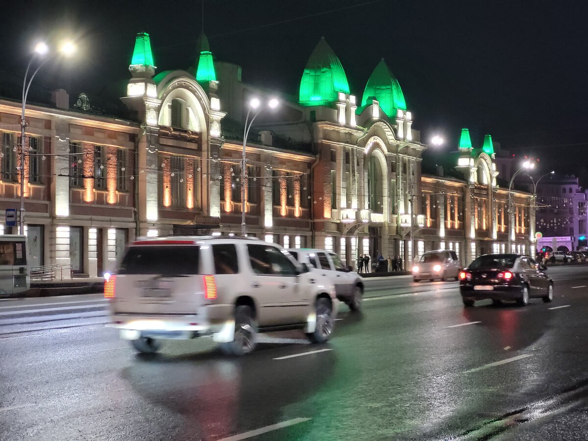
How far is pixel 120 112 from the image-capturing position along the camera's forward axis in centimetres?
4694

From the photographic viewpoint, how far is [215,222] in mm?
51125

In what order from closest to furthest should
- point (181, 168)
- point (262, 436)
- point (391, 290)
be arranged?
point (262, 436), point (391, 290), point (181, 168)

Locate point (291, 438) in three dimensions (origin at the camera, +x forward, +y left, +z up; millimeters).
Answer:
(7180, 23, -1847)

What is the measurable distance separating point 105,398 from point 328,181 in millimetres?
53378

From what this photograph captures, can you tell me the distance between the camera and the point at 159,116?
47.8 m

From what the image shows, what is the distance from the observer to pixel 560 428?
25.1 ft

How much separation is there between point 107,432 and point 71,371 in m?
3.81

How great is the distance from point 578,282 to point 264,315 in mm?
27493

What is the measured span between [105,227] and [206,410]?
37955 mm

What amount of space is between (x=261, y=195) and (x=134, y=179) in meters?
12.1

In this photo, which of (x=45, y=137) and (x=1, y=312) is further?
(x=45, y=137)

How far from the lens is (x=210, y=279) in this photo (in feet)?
40.3

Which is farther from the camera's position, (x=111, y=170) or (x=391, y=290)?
(x=111, y=170)

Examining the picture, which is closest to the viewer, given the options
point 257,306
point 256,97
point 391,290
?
point 257,306

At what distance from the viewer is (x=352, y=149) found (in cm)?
6500

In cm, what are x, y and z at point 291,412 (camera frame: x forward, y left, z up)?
(829, 3, -188)

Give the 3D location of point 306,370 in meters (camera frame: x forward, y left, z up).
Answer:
(11.17, -0.16, -1.98)

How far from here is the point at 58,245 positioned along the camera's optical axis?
139 ft

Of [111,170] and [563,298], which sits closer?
[563,298]

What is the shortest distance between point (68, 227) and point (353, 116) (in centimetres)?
2848

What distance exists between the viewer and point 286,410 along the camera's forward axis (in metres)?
8.41

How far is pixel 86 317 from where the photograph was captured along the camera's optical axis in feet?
64.0
